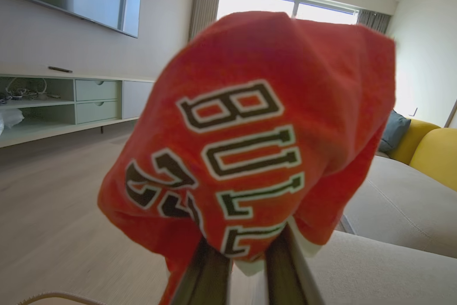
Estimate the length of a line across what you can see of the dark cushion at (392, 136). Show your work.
Physical size ≈ 28.4 cm
Edges: (387, 152), (401, 115)
Size in pixels = sqrt((401 - 387)^2 + (152 - 115)^2) = 40 px
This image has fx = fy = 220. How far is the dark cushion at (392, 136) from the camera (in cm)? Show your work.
Distance from the camera = focal length * physical size / size in pixels = 220 * 28.4 / 40 = 156.2 cm
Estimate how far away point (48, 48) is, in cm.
140.7
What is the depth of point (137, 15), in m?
2.060
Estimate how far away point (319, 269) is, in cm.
38.7
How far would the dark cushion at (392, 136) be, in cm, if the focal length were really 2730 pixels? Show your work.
Distance from the camera = focal length * physical size / size in pixels = 2730 * 28.4 / 40 = 1938.3 cm
